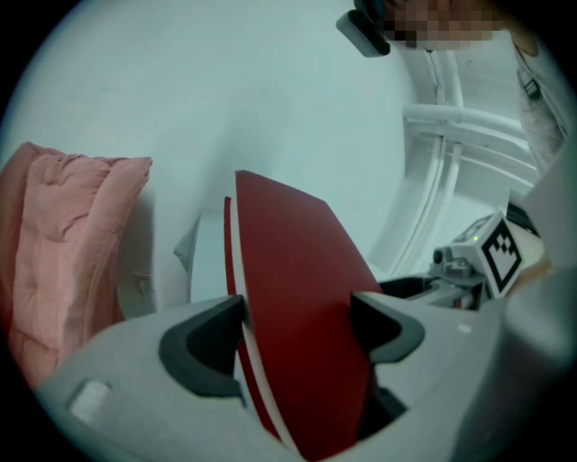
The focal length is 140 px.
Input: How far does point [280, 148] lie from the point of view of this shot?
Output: Around 46.8 cm.
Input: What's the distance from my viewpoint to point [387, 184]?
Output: It's about 102.9 cm away.
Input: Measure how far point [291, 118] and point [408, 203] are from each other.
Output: Around 144.4 cm.
